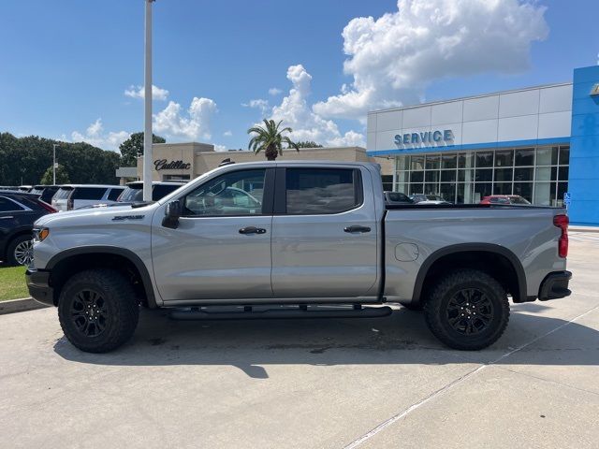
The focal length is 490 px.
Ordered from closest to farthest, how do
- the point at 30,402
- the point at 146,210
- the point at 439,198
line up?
the point at 30,402 → the point at 146,210 → the point at 439,198

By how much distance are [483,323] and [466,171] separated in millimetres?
31856

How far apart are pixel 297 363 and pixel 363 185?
1.91m

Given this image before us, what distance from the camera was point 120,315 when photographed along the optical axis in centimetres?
484

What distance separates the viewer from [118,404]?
150 inches

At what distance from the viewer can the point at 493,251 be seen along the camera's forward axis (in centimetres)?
495

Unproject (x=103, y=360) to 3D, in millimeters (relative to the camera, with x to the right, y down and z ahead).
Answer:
(-1927, 1338, 4797)

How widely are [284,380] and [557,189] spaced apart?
103ft

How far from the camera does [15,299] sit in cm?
673

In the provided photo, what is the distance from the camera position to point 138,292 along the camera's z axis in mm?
5215

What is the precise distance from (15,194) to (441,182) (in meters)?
30.9

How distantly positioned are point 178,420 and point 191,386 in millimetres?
622

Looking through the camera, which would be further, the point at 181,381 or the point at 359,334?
the point at 359,334

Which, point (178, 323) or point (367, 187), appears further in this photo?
point (178, 323)

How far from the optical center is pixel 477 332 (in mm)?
5059

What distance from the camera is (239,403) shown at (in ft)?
12.6

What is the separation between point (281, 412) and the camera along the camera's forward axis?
144 inches

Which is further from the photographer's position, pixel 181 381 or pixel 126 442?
pixel 181 381

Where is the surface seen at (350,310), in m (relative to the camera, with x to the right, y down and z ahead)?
(0.53, 0.89, 5.07)

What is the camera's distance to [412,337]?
5621 millimetres

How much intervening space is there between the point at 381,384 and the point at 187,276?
2114 millimetres

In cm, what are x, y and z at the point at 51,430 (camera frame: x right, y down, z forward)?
(-173, 144, 341)

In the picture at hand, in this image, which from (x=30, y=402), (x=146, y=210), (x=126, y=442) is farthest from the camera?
(x=146, y=210)
